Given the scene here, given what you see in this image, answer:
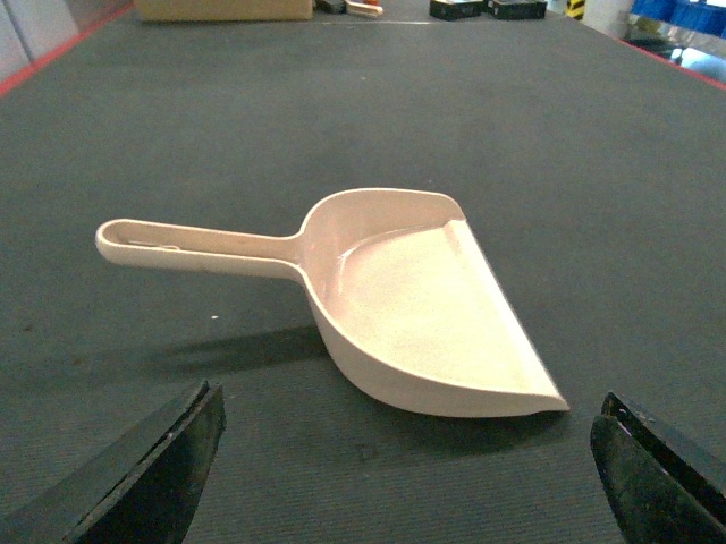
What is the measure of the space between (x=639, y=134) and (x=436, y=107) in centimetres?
30.1

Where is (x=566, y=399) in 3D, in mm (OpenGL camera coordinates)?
(126, -78, -296)

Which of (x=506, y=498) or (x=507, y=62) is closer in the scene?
(x=506, y=498)

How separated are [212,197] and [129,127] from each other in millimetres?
291

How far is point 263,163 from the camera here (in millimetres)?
573

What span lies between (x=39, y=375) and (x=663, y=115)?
848 millimetres

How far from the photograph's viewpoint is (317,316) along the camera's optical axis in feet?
0.954

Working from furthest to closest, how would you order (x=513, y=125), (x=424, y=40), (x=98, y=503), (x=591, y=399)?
(x=424, y=40), (x=513, y=125), (x=591, y=399), (x=98, y=503)

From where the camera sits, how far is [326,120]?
2.249 feet

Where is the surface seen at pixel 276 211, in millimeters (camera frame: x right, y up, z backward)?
(-105, 75, -480)

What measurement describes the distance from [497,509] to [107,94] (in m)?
0.911

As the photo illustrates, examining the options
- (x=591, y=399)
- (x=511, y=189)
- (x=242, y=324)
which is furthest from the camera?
(x=511, y=189)

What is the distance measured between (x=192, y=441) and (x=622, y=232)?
46.3 centimetres

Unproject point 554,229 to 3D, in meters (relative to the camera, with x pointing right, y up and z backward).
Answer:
(0.179, 0.053, -0.450)

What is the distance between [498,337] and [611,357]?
3.20 inches

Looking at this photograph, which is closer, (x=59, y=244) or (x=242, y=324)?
(x=242, y=324)

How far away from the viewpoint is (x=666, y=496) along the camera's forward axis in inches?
3.04

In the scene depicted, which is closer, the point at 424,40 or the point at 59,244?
the point at 59,244

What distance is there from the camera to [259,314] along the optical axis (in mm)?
357

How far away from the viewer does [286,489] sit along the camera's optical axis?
0.825 ft

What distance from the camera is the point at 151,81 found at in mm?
869

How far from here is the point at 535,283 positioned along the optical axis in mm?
387

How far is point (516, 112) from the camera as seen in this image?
0.710 metres
